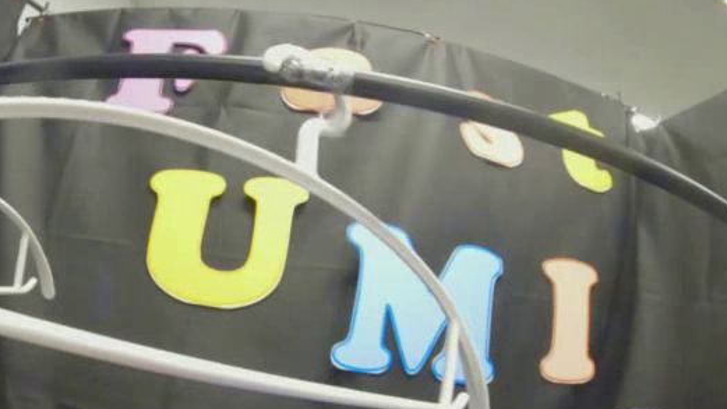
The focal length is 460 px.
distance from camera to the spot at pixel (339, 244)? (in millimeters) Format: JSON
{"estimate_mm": 900}
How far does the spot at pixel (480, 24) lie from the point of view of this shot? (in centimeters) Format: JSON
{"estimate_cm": 243.7}
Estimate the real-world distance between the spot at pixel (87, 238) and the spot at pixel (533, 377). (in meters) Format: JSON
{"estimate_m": 1.022}
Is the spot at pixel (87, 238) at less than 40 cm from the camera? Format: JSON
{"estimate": false}
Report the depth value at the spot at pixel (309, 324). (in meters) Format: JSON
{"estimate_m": 0.825}
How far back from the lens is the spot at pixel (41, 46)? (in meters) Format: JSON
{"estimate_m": 1.036}
